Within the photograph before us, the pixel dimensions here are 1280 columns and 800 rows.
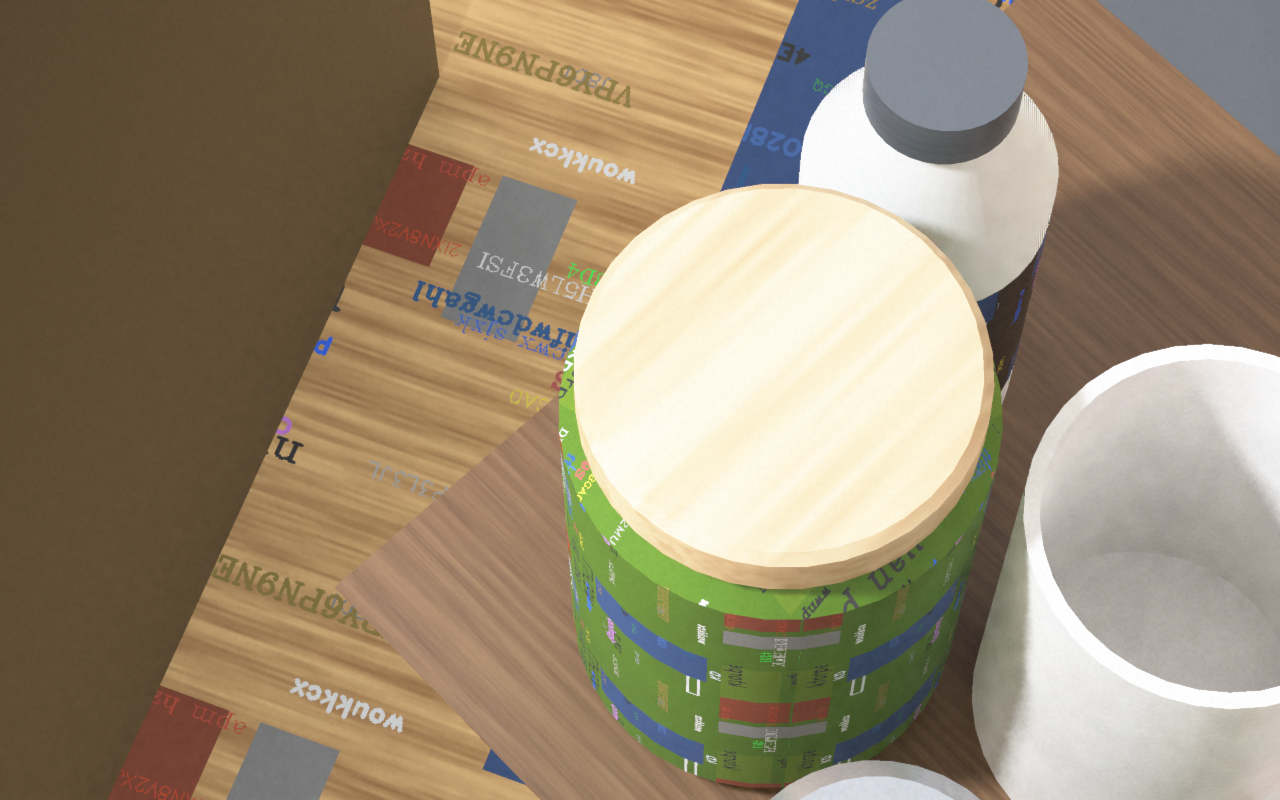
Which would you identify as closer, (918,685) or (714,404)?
(714,404)

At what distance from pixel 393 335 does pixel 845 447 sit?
107.1 centimetres

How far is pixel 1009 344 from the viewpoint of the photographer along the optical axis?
0.660 metres

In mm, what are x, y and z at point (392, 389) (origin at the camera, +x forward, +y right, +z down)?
(1600, -126, -5)

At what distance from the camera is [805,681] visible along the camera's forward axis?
59.6 centimetres

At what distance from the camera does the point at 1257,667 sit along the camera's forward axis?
26.44 inches

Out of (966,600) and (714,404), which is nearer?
(714,404)

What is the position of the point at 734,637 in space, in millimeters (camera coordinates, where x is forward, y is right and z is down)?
(575, 17, 44)

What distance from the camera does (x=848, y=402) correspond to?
559 mm

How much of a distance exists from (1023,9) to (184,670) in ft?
2.912

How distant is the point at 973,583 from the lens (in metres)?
0.684

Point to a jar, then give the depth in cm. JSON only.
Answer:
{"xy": [774, 479], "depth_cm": 55.3}

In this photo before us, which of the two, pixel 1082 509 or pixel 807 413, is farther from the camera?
pixel 1082 509

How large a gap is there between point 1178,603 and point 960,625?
47 millimetres

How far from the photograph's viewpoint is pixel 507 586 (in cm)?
68.4

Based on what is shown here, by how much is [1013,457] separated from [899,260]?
0.447ft

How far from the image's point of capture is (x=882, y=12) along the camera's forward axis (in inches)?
66.43

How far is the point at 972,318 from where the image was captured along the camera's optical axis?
565 millimetres
